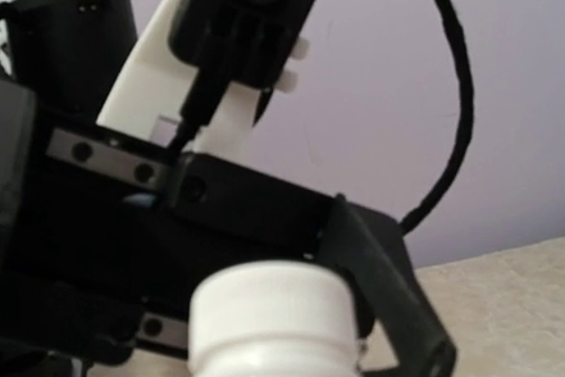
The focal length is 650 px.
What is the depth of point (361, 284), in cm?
17.3
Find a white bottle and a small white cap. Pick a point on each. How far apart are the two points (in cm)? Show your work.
White bottle: pixel (274, 350), depth ≈ 8.4 cm
Small white cap: pixel (260, 299), depth ≈ 9.0 cm
Difference in the image plane ≈ 0.6 cm
Depth difference = 9.0 - 8.4 = 0.6 cm
Distance = √(difference in the image plane² + depth difference²) = √(0.6² + 0.6²) = 0.8 cm
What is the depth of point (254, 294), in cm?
9.0
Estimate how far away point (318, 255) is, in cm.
20.4
